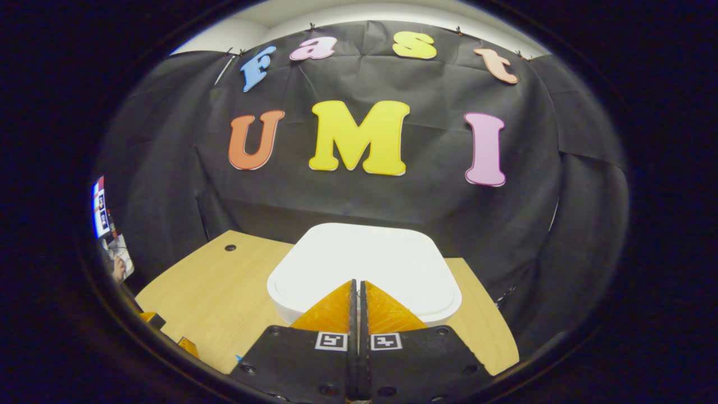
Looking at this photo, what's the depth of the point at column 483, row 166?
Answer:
48.7 cm.
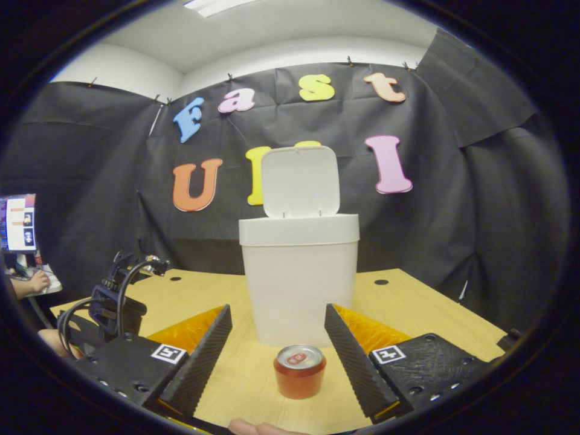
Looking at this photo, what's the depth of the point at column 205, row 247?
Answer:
86.4 cm.
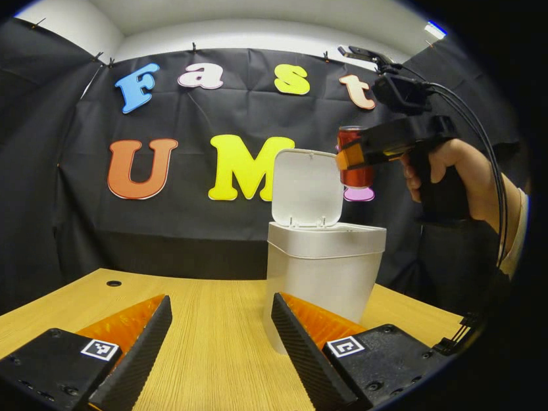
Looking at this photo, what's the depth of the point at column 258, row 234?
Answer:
73.9 cm.
